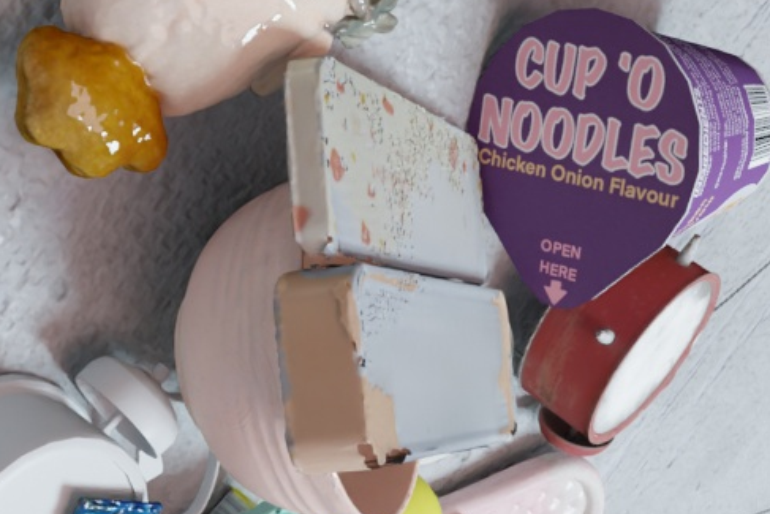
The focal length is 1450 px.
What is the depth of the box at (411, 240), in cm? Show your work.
Endpoints: (335, 58), (375, 469)
True size ≈ 16.9 cm
Size in pixels = √((375 − 335)² + (469 − 58)²) = 413 px
Distance from the camera = focal length × true size / size in pixels = 1450 × 16.9 / 413 = 59.3 cm
